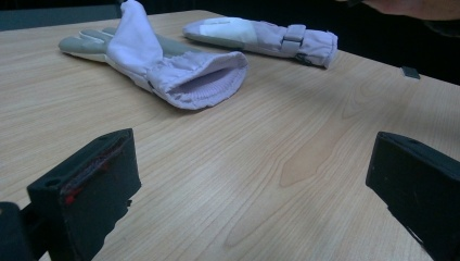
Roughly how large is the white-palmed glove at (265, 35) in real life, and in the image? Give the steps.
True size ≈ 22.6 cm
Edge pixels: (197, 21), (335, 51)
Size in pixels = √((335 − 197)² + (51 − 21)²) = 141 px
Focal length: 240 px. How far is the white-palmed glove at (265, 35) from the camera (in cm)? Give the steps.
Distance = focal length × true size ÷ size in pixels = 240 × 22.6 ÷ 141 = 38.5 cm
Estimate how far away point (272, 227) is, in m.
0.140
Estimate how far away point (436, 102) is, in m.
0.297
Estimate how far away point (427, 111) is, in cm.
27.7
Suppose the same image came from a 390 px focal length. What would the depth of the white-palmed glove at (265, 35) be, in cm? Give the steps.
Distance = focal length × true size ÷ size in pixels = 390 × 22.6 ÷ 141 = 62.5 cm
